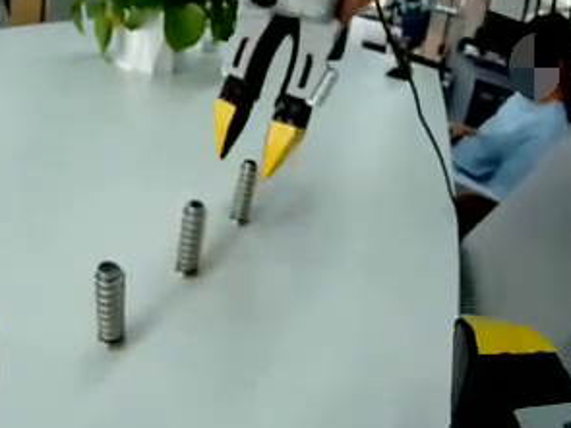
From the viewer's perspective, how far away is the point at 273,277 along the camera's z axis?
0.308 meters

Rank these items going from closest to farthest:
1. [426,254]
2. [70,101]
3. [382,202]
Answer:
1. [426,254]
2. [382,202]
3. [70,101]

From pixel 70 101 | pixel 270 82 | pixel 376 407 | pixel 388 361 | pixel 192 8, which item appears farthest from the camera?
pixel 270 82

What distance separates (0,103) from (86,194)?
10.76 inches

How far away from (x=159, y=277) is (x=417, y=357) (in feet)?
0.622

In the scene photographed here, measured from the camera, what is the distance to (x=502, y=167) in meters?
1.013

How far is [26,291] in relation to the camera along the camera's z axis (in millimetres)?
225

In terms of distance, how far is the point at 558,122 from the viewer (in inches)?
35.37

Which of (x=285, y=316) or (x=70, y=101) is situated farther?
(x=70, y=101)

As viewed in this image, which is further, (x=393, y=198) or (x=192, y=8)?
(x=192, y=8)

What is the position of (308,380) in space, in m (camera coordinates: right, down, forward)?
(0.017, 0.101, 0.234)

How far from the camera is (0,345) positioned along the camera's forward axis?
0.610 ft

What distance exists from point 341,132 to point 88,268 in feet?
1.514

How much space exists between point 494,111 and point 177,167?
106.02 inches

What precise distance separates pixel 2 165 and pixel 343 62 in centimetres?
110.7

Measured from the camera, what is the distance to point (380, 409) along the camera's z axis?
0.735 ft

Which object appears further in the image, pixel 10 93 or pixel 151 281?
pixel 10 93

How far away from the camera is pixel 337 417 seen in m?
0.215

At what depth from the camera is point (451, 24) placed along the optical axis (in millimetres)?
4721

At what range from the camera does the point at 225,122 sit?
1.060 feet

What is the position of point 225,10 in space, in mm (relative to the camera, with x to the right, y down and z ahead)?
(-104, -378, 692)

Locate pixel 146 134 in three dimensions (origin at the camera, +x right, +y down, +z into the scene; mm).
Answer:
(-168, -95, 470)

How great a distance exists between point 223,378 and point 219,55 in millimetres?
903
